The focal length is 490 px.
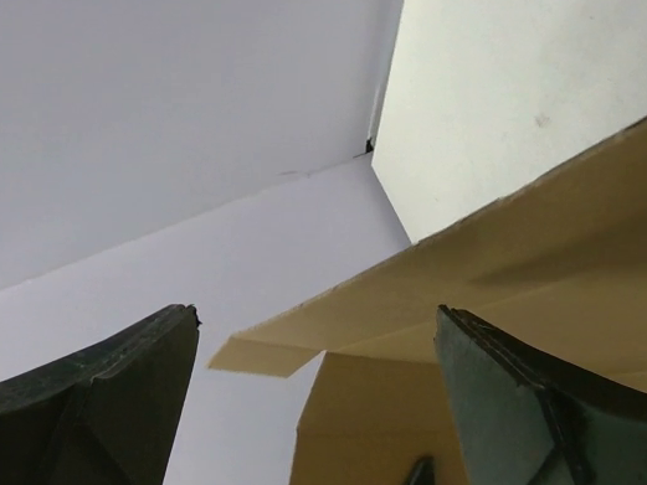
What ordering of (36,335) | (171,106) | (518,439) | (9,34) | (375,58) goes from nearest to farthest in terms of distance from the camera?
1. (518,439)
2. (9,34)
3. (171,106)
4. (375,58)
5. (36,335)

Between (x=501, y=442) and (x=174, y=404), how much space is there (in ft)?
0.22

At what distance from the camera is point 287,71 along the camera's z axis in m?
0.69

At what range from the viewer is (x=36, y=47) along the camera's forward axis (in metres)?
0.48

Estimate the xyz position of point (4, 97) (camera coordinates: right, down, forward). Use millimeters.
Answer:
(-349, -159, 518)

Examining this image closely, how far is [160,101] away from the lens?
0.63 meters

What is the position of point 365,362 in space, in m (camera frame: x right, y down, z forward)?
(0.026, 0.074, 0.307)

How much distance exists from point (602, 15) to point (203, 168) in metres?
0.62

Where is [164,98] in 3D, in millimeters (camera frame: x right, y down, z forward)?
(-210, -190, 633)

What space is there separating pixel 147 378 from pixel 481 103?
1.650 feet

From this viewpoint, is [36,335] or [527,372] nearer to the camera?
[527,372]

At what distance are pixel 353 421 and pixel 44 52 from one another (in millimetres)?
475

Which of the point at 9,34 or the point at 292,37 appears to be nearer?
the point at 9,34

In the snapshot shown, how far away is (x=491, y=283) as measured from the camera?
165mm

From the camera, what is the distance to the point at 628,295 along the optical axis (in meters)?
0.17

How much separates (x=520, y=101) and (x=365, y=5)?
11.70 inches

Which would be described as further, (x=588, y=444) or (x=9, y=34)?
(x=9, y=34)

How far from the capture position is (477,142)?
1.826 ft

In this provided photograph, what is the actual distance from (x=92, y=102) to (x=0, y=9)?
155 millimetres

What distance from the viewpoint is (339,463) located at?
32.9 centimetres

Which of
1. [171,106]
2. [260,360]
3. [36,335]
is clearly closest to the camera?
[260,360]

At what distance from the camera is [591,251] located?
0.446 feet

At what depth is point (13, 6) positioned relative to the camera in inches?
17.29
